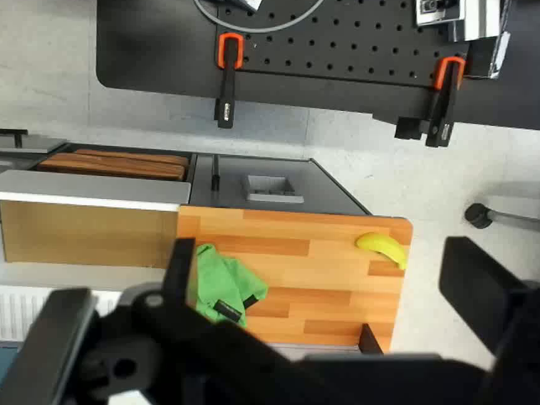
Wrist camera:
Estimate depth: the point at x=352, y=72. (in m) 0.56 metres
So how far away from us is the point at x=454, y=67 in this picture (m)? 0.56 metres
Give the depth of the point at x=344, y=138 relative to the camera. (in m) 1.31 metres
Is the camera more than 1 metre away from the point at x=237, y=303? no
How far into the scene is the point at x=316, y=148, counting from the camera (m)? 1.31 metres
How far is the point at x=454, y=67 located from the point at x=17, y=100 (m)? 1.12 metres
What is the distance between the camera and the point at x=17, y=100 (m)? 1.21 metres
